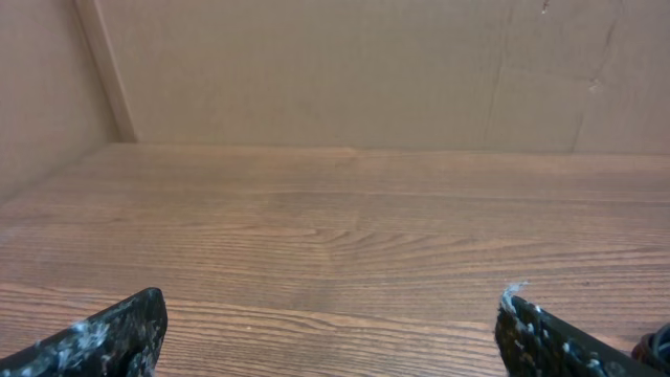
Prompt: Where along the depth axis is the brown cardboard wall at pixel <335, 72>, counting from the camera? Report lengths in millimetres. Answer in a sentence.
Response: Along the camera's viewing axis, the brown cardboard wall at pixel <335, 72> is 570 millimetres out.

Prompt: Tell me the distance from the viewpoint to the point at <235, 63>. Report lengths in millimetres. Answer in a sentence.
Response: The depth of the point at <235, 63> is 584 millimetres.

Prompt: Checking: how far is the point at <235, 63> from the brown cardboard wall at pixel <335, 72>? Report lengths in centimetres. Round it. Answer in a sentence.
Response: As the crow flies, the point at <235, 63> to the brown cardboard wall at pixel <335, 72> is 18 centimetres.

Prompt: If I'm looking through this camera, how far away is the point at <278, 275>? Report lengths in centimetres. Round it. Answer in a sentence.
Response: From the lens, the point at <278, 275> is about 35 centimetres away.

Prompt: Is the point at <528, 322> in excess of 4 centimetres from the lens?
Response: yes

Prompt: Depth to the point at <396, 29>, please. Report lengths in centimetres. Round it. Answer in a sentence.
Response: The camera is separated from the point at <396, 29> by 53 centimetres.

